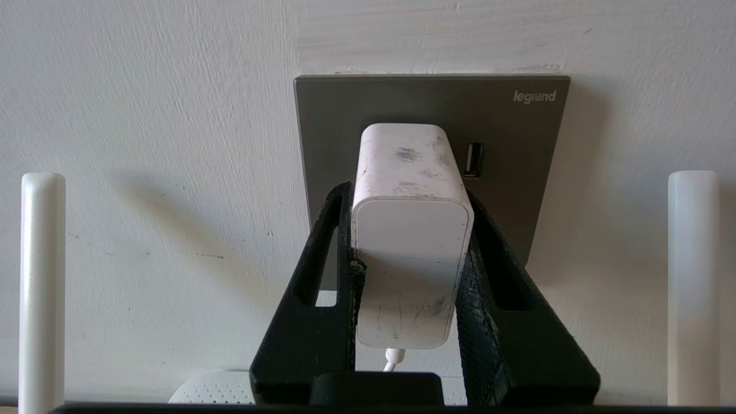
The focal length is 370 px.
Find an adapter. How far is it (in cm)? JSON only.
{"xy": [409, 230], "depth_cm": 8.7}
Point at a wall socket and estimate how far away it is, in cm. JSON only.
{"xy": [517, 132], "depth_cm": 11.4}
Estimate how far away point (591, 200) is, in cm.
13.8
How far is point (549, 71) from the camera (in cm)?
11.5
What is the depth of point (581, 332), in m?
0.170
